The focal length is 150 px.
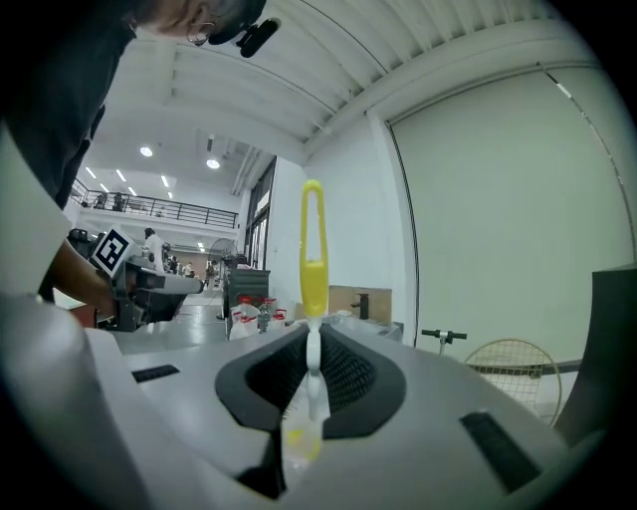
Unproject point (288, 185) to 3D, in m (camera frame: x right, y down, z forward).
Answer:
(-0.522, -1.146, 2.382)

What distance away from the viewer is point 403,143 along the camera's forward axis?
106.2 centimetres

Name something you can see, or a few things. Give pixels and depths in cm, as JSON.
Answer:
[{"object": "slim yellow plastic brush", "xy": [313, 262], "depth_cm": 9.8}]

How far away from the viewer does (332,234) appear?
1.437m

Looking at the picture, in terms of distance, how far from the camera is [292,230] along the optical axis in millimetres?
2100

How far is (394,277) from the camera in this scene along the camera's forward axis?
0.904 m

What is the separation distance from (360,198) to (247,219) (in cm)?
610.9

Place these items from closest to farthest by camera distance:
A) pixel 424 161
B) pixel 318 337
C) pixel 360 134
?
1. pixel 318 337
2. pixel 424 161
3. pixel 360 134

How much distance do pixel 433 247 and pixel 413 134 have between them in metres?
1.005

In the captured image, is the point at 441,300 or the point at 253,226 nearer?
the point at 441,300

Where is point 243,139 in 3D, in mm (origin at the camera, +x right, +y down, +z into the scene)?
(-922, -1385, 1455)

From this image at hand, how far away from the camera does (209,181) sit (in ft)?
18.853

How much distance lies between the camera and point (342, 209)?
136.7cm

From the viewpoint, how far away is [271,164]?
467.1 cm

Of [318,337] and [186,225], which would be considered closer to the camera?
[318,337]

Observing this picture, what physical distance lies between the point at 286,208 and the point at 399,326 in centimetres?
219.5

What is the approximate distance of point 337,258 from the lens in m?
1.360

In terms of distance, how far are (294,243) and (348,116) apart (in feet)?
5.484
